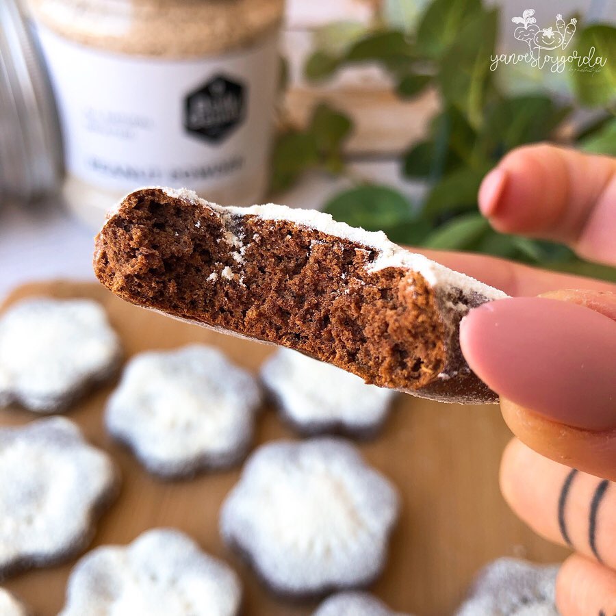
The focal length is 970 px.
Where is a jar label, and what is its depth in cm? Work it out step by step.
Location: (164, 116)
Endpoints: (57, 104), (269, 126)
Size in the image = √((269 − 57)² + (126 − 104)²) = 213 px
Actual size ≈ 9.3 cm
Depth = focal length × actual size / size in the image = 970 × 9.3 / 213 = 42.4 cm
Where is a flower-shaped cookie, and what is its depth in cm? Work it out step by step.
Location: (311, 516)
Endpoints: (227, 499), (390, 531)
Size in the image = √((390 − 227)² + (531 − 499)²) = 166 px
Actual size ≈ 6.3 cm
Depth = focal length × actual size / size in the image = 970 × 6.3 / 166 = 36.8 cm
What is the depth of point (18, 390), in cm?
39.3
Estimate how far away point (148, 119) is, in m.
0.414
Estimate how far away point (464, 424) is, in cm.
41.1
